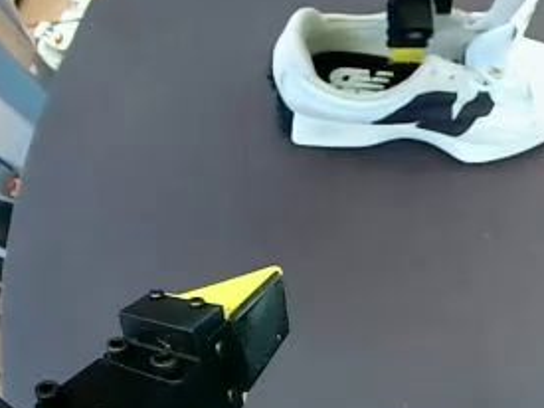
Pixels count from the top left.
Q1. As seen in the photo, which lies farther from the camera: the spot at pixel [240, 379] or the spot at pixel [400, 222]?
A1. the spot at pixel [400, 222]

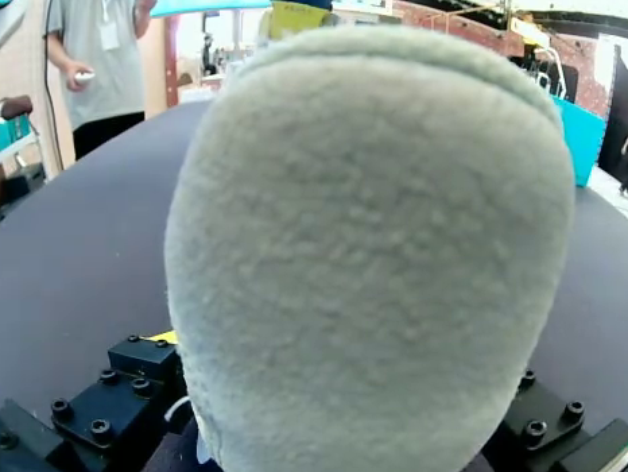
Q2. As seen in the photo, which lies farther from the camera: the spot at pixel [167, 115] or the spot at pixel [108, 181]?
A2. the spot at pixel [167, 115]

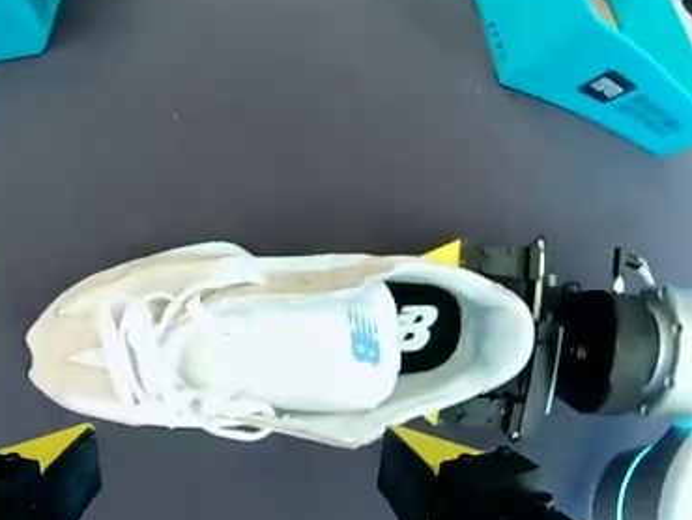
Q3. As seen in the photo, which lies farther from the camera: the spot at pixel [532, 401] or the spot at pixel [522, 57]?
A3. the spot at pixel [522, 57]

